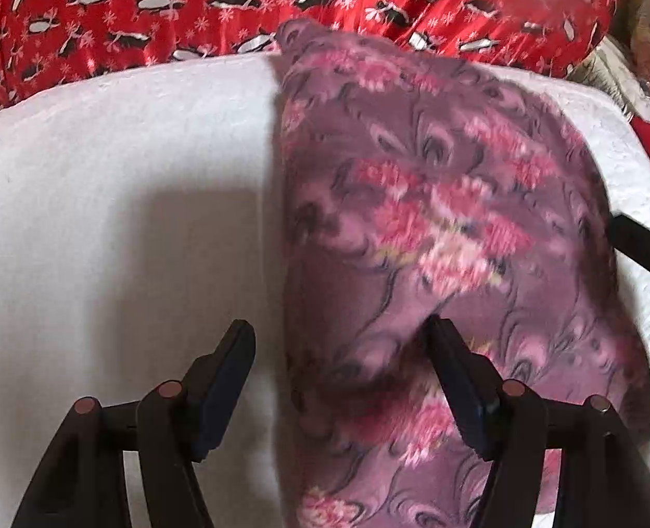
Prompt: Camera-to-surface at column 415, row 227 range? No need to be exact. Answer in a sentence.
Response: The camera sees the surface at column 415, row 227 at a depth of 12cm.

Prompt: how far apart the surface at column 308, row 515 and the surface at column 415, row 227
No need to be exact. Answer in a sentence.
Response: The distance separating the surface at column 308, row 515 and the surface at column 415, row 227 is roughly 12cm.

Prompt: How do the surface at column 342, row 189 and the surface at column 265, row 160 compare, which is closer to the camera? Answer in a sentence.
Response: The surface at column 342, row 189 and the surface at column 265, row 160 differ in depth, and the closer of them is the surface at column 342, row 189.

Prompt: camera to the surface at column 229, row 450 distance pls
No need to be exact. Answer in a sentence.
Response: The distance from the camera to the surface at column 229, row 450 is 12cm.

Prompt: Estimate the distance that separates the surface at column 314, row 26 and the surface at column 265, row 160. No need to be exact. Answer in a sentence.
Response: The distance from the surface at column 314, row 26 to the surface at column 265, row 160 is 10cm.

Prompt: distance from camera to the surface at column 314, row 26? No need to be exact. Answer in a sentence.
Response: The camera is separated from the surface at column 314, row 26 by 17cm.

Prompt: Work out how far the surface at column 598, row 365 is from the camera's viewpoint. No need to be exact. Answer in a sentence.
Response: The camera's distance to the surface at column 598, row 365 comes out to 12cm.

